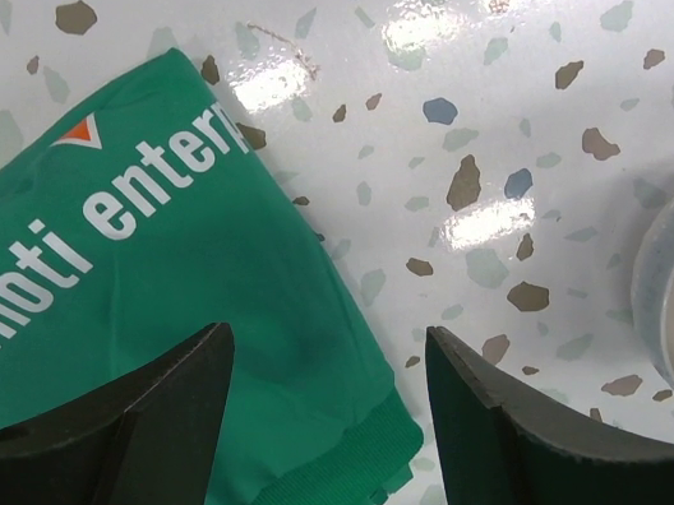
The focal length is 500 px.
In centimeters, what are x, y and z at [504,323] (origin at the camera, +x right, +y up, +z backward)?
(8.6, -3.6, -25.2)

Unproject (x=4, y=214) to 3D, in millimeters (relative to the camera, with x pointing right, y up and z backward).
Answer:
(-115, 13, -175)

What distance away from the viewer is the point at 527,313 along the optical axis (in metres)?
0.250

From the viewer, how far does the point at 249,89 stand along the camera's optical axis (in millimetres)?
232

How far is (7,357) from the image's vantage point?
0.618ft

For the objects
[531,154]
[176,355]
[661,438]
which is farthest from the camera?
[661,438]

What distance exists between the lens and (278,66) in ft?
0.750

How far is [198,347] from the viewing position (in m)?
0.120

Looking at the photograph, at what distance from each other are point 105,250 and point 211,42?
0.358 ft

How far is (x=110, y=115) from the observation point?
0.195 m

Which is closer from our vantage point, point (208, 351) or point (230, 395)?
point (208, 351)

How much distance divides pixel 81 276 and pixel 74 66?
11.3cm

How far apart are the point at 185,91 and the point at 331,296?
0.348 ft

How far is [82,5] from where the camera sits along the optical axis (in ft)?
0.746

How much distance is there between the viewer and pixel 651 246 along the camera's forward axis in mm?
195

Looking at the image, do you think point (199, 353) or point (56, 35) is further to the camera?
point (56, 35)

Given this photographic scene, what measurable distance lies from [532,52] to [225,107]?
143 mm

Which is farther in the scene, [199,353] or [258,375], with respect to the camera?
[258,375]

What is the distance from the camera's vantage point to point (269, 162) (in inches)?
9.44

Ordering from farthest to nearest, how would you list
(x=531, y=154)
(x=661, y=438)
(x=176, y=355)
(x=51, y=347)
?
(x=661, y=438)
(x=531, y=154)
(x=51, y=347)
(x=176, y=355)

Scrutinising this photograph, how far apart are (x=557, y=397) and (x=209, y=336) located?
8.16 inches

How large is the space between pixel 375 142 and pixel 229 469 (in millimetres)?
162

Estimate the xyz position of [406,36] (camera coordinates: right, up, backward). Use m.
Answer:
(0.031, 0.097, -0.222)
